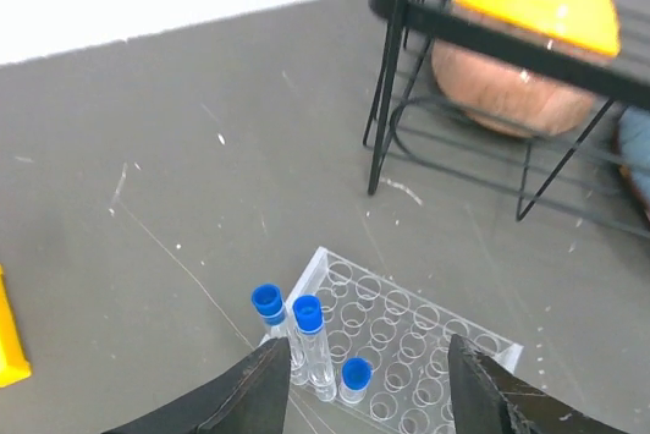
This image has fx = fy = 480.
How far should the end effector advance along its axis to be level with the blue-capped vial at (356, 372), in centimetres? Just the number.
2.4

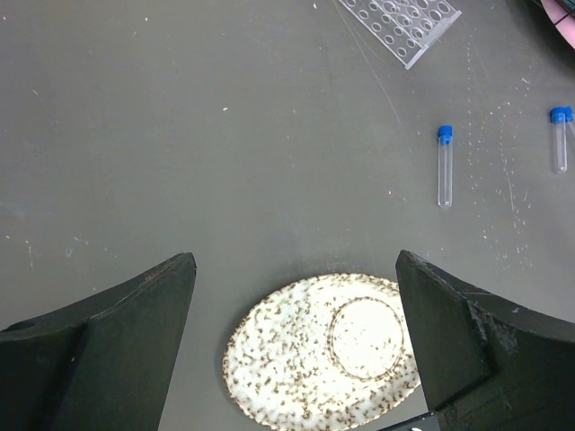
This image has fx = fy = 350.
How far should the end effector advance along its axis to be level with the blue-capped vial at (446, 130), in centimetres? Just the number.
21.8

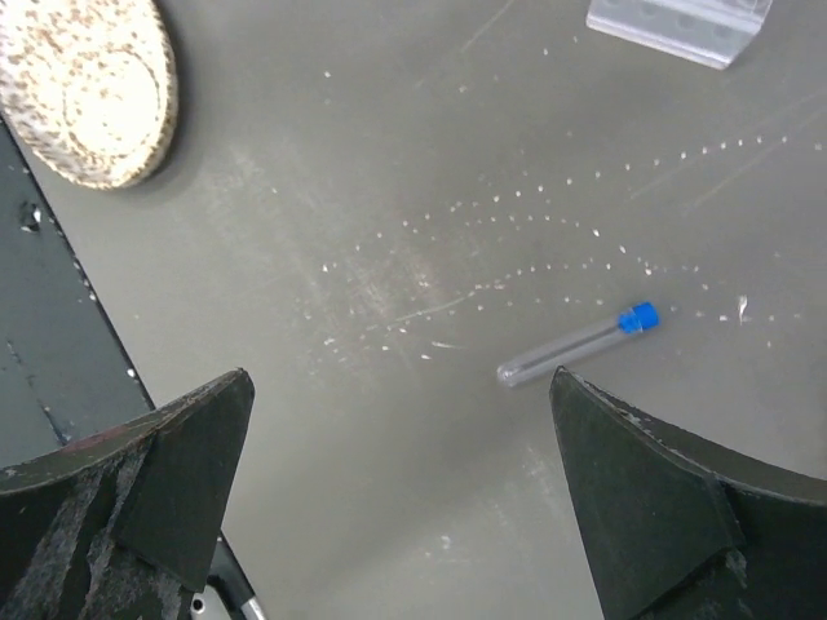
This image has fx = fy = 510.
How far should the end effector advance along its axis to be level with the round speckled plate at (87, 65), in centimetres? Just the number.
23.3

